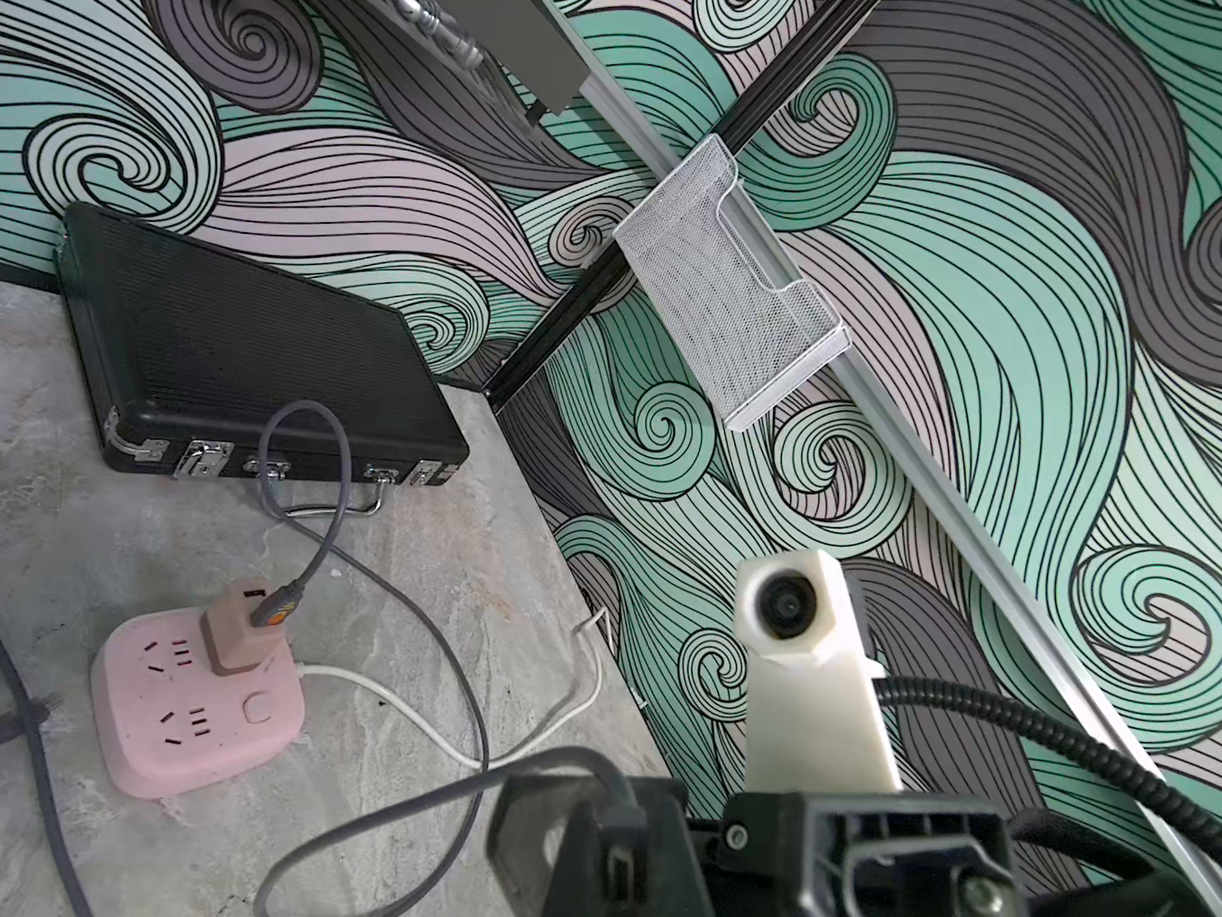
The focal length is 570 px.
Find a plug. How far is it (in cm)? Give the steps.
Pixel: (243, 644)
Endpoints: (228, 586), (253, 669)
Size in pixels = sqrt((253 - 228)^2 + (669 - 586)^2) = 87 px
Actual size: about 5.1 cm
Distance = focal length * actual size / size in pixels = 570 * 5.1 / 87 = 33.4 cm
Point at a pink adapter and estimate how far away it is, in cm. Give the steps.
Pixel: (198, 708)
Endpoints: (165, 611), (223, 778)
Size in pixels = sqrt((223 - 165)^2 + (778 - 611)^2) = 177 px
Actual size: about 10.1 cm
Distance = focal length * actual size / size in pixels = 570 * 10.1 / 177 = 32.5 cm
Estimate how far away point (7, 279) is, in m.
0.432
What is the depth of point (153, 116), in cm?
42.9
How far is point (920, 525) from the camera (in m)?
0.602
